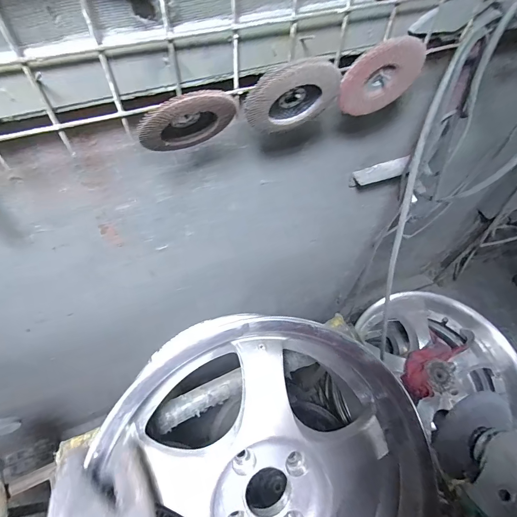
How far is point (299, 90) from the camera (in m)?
0.33
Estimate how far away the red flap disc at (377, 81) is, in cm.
36.8
